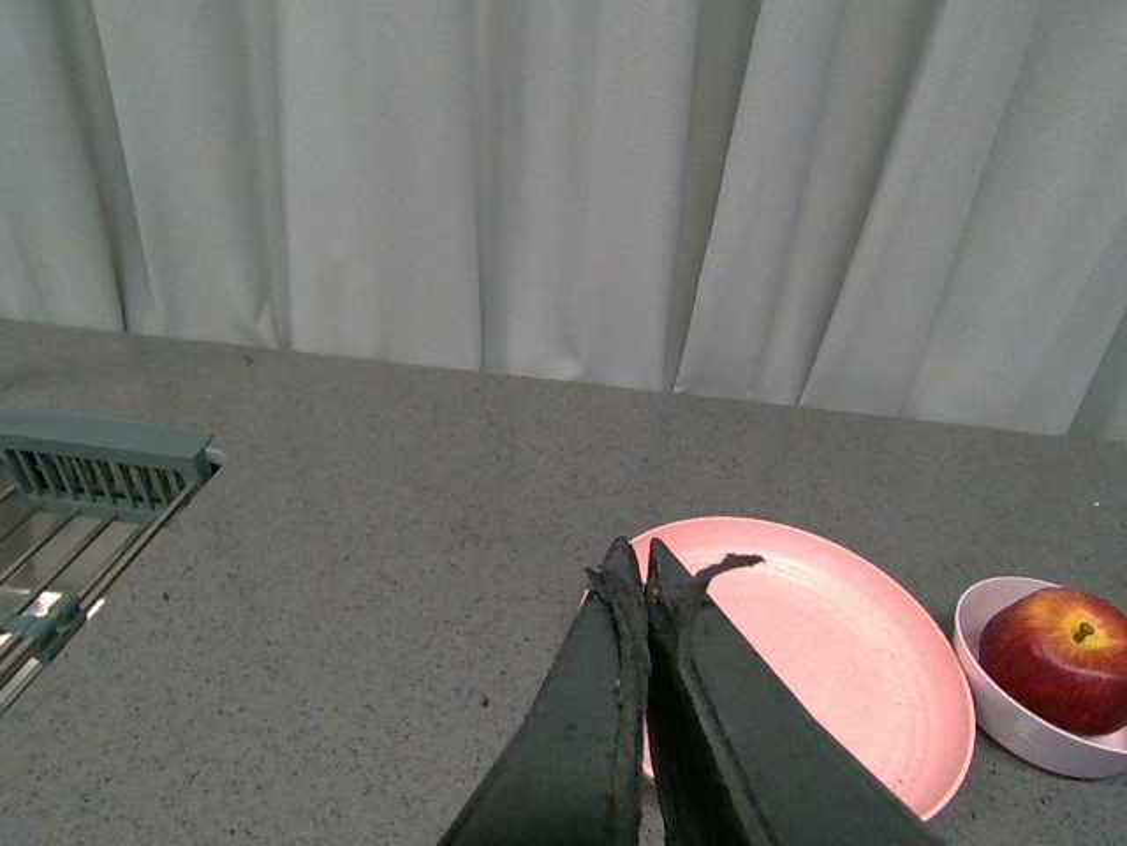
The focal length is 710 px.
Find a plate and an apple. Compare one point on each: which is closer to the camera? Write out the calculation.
Plate: at (854, 647), depth ≈ 44.7 cm
Apple: at (1053, 647), depth ≈ 38.1 cm
Compare the depths: 38.1 < 44.7
Closer: apple
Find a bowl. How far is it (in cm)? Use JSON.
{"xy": [1066, 753], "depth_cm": 37.1}
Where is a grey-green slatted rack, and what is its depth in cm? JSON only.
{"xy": [92, 485], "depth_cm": 63.2}
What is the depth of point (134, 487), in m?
0.63
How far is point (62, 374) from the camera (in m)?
0.70
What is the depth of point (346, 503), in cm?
55.4
